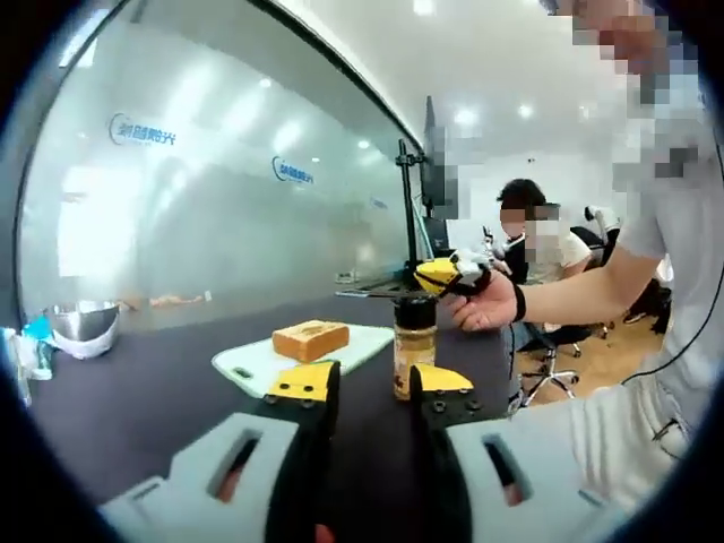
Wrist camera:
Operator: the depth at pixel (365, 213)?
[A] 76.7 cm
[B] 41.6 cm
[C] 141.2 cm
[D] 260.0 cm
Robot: [C]
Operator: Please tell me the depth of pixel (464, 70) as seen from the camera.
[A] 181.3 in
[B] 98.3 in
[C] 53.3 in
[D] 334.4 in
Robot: [C]
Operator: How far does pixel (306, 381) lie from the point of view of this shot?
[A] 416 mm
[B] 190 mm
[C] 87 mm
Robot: [C]
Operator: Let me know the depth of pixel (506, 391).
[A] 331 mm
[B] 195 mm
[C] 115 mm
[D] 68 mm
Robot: [B]
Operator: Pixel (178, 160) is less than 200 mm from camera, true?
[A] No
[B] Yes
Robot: [A]
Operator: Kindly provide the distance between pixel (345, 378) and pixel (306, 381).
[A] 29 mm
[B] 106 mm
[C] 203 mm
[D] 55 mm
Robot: [C]
